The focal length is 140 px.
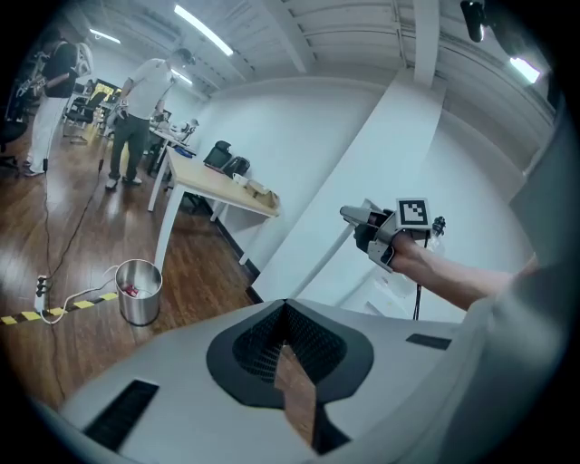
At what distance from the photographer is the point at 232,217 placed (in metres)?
1.791

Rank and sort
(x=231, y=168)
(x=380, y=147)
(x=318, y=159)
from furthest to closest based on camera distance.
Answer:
(x=231, y=168), (x=318, y=159), (x=380, y=147)

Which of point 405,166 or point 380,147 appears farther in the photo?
point 380,147

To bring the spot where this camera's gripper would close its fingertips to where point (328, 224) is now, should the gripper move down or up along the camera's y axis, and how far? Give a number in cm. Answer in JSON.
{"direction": "up", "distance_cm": 8.2}

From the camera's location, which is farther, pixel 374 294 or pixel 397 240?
pixel 374 294

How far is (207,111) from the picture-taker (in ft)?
10.268

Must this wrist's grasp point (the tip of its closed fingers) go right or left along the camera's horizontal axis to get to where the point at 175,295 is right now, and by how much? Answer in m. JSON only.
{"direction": "left", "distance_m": 0.778}

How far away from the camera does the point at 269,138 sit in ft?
5.389

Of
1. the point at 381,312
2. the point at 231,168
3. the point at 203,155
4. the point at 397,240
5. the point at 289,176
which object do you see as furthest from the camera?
the point at 203,155

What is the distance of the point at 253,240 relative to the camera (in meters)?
1.500

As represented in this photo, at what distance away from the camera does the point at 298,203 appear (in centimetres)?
134.2

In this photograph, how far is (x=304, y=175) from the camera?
1336 mm

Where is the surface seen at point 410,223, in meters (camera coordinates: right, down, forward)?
(0.224, -0.009, 0.198)

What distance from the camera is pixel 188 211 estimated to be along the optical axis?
173.5 centimetres

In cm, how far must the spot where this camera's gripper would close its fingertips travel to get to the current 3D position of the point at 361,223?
24.1

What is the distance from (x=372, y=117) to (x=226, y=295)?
6.382 ft

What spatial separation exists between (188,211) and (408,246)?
226.1 cm

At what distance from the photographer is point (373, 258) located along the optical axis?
0.240 meters

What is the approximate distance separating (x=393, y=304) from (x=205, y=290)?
4.367 ft

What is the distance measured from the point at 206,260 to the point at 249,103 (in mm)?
2855

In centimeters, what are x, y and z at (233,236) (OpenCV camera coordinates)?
(-70.6, 10.3, 174.3)

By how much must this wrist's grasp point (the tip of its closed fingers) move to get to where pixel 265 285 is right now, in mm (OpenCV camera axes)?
(-196, 445, 1029)

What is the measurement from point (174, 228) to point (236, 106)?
2.853m

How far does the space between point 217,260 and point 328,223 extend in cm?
115.5

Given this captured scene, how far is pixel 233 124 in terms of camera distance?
2.174 m

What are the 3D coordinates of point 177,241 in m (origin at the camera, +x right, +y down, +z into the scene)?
(-1.095, 0.133, 1.153)

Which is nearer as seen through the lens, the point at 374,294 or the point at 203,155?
the point at 374,294
